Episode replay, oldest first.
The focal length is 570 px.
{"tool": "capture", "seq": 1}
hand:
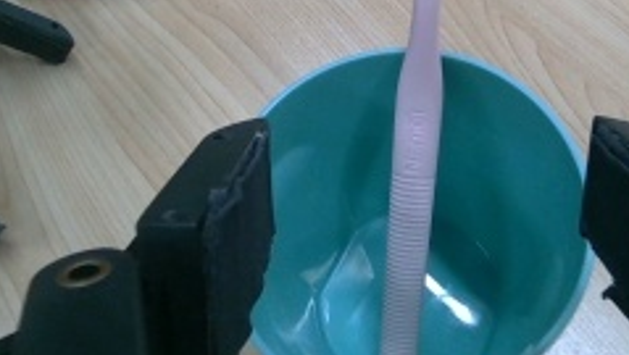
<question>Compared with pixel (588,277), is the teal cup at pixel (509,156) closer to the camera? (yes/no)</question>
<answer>no</answer>
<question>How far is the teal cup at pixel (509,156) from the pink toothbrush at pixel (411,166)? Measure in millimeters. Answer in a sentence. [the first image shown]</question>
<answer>I get 30 millimeters.</answer>
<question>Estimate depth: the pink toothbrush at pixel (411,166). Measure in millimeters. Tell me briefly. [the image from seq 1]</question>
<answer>151 millimeters from the camera.</answer>
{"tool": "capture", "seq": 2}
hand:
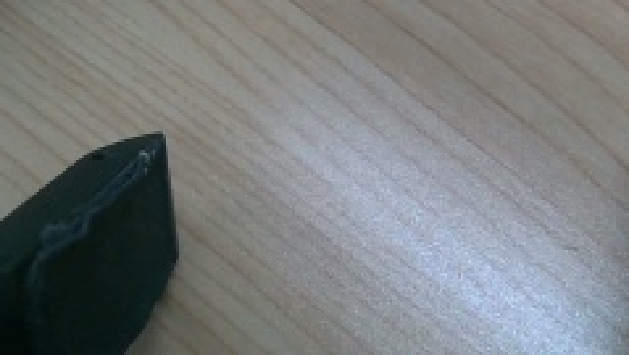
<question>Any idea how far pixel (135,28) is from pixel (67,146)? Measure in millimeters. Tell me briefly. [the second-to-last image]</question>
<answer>Roughly 71 millimeters in a straight line.</answer>
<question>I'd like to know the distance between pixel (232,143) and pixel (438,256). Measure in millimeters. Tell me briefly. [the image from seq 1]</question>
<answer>About 138 millimeters, straight-line.</answer>
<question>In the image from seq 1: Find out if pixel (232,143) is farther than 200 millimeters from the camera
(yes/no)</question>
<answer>no</answer>
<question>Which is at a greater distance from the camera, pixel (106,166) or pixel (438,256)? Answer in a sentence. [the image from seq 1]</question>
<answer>My answer is pixel (106,166).</answer>
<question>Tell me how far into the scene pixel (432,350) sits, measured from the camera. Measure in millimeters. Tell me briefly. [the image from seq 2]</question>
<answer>Depth: 94 millimeters.</answer>
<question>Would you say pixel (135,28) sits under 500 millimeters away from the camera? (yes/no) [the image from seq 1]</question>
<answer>yes</answer>
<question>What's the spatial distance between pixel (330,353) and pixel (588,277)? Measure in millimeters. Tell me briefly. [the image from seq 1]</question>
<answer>Straight line: 115 millimeters.</answer>
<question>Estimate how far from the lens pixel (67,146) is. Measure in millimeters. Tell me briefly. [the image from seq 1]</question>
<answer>Estimated at 279 millimeters.</answer>
